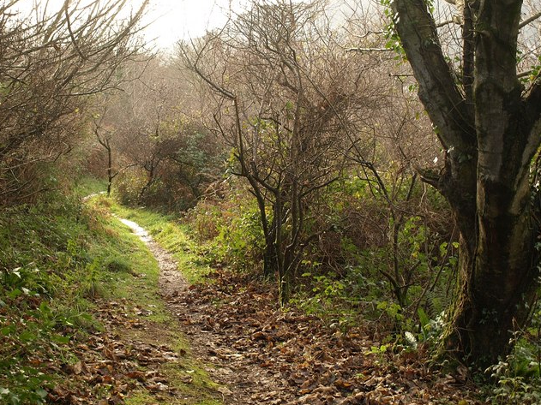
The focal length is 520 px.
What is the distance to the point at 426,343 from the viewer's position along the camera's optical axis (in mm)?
6210

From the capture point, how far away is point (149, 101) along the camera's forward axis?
3208 centimetres

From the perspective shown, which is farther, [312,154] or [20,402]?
[312,154]

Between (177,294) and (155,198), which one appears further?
(155,198)

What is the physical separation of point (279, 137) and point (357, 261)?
2.94 m

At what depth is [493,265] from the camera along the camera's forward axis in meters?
5.48

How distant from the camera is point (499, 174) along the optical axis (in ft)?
16.9

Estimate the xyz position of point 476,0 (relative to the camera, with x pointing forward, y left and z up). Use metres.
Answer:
(5.56, -2.19, 2.15)

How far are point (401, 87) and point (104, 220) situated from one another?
9630mm

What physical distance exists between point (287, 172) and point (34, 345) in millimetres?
5670

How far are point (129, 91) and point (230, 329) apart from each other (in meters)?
28.2

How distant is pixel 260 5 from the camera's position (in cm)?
940

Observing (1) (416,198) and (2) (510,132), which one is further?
(1) (416,198)

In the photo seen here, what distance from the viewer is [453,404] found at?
5.16 m

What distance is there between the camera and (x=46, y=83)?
708 centimetres

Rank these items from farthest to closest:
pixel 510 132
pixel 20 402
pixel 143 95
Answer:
pixel 143 95 → pixel 510 132 → pixel 20 402

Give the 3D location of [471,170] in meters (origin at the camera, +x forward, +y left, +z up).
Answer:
(5.63, -2.17, 0.34)

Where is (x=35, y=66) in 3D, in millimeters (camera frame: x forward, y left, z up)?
(6875, 3091, 1793)

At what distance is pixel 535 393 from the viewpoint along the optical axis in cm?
468

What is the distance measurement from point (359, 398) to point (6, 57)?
5474mm

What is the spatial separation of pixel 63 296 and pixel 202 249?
672 cm

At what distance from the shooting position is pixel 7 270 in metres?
6.99

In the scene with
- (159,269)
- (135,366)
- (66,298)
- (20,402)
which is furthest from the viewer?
(159,269)
